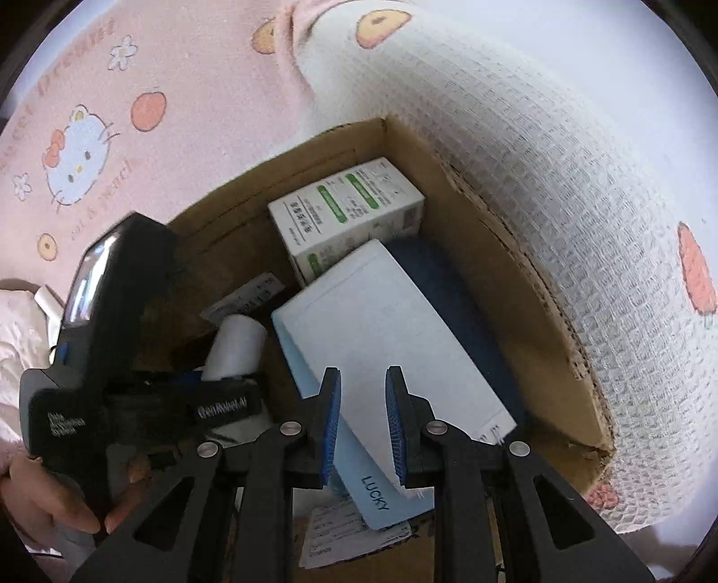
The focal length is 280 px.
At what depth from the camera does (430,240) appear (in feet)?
0.51

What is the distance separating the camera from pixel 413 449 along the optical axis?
0.232ft

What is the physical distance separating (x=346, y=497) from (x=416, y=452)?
0.569ft

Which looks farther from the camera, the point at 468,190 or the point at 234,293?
the point at 234,293

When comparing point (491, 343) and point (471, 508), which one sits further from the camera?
point (491, 343)

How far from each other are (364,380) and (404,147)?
0.402ft

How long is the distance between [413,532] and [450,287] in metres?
0.15

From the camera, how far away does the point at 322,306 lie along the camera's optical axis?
0.14 meters

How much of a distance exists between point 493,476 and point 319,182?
0.497 feet

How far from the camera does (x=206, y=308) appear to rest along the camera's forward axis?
0.623 ft

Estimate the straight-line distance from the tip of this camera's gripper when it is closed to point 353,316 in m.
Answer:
0.03

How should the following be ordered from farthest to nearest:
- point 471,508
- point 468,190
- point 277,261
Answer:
point 277,261
point 468,190
point 471,508

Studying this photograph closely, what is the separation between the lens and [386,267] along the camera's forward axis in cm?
13.7

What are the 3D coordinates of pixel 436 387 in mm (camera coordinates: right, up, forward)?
(39, -43, 128)

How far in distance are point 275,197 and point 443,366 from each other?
0.413 ft

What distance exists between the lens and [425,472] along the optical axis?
2.50 inches

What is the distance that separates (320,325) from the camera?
0.462ft

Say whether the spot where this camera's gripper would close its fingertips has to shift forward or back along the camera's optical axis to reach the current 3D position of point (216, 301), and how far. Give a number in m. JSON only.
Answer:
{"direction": "forward", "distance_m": 0.060}

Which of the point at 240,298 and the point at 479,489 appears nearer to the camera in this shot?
the point at 479,489

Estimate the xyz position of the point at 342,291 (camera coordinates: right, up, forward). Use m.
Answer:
(-0.008, 0.005, 0.140)

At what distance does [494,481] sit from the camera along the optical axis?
6.0cm

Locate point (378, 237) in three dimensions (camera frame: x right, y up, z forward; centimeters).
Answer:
(1.1, 3.3, 14.4)

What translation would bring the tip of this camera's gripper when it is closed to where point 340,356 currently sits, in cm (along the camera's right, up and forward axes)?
(-1.0, 0.8, 0.8)

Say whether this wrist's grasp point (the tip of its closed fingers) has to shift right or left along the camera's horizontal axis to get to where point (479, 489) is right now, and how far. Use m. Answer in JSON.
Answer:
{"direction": "right", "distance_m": 0.028}

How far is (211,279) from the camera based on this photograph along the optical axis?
0.17m

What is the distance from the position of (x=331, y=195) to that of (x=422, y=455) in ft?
0.41

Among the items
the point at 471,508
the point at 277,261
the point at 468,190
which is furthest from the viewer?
the point at 277,261
